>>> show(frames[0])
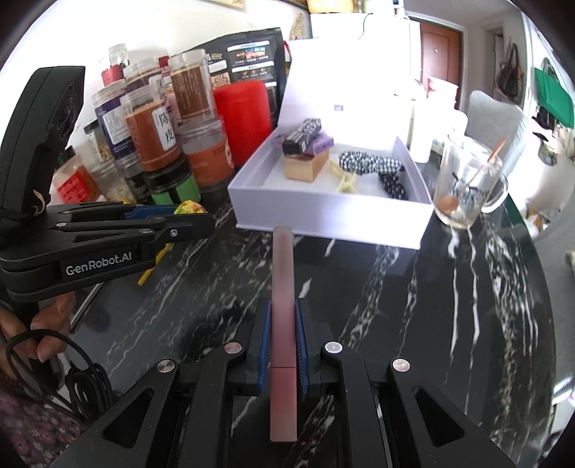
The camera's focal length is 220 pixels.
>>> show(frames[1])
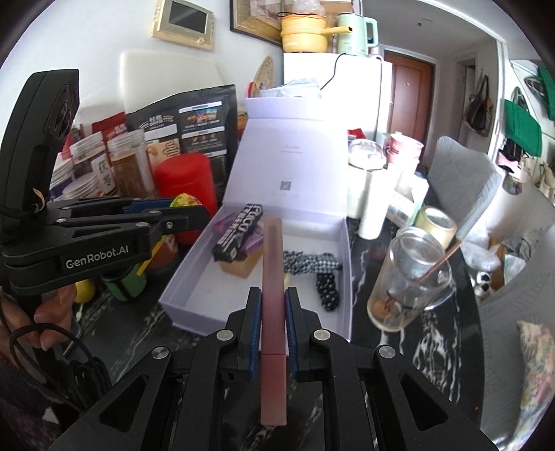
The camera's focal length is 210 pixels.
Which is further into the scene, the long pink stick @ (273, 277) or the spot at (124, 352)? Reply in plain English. Depth comparison of the long pink stick @ (273, 277) and the spot at (124, 352): the farther is the spot at (124, 352).
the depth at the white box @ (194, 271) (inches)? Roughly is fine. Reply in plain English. The distance between the lens and the white box @ (194, 271) is 12 inches.
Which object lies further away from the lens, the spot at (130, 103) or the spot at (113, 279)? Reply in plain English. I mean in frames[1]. In terms of distance to the camera, between the spot at (130, 103) and the spot at (113, 279) the larger belongs to the spot at (130, 103).
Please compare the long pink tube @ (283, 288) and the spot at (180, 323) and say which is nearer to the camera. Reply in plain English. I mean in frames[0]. Of the long pink tube @ (283, 288) and the spot at (180, 323), the camera is closer to the long pink tube @ (283, 288).
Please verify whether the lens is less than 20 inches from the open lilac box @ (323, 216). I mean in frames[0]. Yes.
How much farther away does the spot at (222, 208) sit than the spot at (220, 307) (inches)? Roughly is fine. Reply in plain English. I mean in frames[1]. The distance from the camera to the spot at (222, 208) exceeds that to the spot at (220, 307) by 4 inches.
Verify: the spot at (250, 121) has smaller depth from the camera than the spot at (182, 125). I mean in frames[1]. No.
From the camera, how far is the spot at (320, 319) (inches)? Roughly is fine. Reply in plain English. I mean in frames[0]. The spot at (320, 319) sits 7 inches from the camera.
